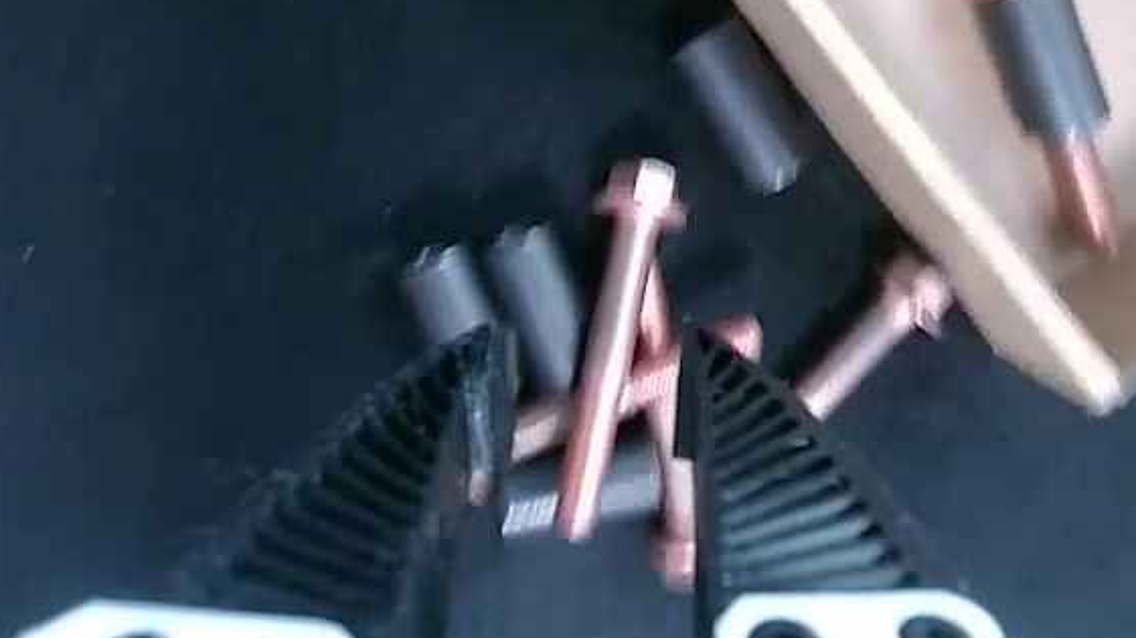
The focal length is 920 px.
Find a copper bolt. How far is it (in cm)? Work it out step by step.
Pixel: (638, 195)
Endpoints: (561, 481), (655, 160)
Apparent size = sqrt((655 - 561)**2 + (481 - 160)**2) = 334 px
True size ~ 7.9 cm
Distance = focal length * true size / apparent size = 920 * 7.9 / 334 = 21.8 cm
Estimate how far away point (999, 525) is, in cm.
23.3
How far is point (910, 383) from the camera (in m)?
0.228
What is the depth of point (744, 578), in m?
0.087
